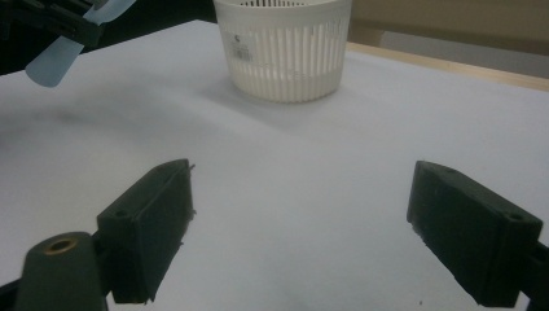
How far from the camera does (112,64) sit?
44.3 cm

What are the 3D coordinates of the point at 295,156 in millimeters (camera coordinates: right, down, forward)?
(20, 1, 253)

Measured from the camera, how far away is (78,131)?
0.301 metres

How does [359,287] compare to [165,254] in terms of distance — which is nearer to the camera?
[165,254]

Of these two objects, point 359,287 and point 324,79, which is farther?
point 324,79

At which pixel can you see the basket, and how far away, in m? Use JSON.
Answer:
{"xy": [282, 49], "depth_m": 0.282}

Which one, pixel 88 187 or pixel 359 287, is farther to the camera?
pixel 88 187

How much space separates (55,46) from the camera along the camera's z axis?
291 mm

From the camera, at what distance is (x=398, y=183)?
0.221 metres

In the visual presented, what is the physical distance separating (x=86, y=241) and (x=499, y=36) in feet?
5.692

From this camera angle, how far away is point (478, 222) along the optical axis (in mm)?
71

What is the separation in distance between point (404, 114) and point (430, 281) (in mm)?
181

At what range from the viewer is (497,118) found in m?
0.279

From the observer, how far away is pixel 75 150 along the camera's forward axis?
10.81 inches

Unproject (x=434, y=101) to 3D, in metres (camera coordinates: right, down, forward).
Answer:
(0.177, -0.059, 0.309)

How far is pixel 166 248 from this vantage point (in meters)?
0.075

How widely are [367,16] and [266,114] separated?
158.1 centimetres

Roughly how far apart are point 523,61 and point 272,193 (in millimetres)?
1657
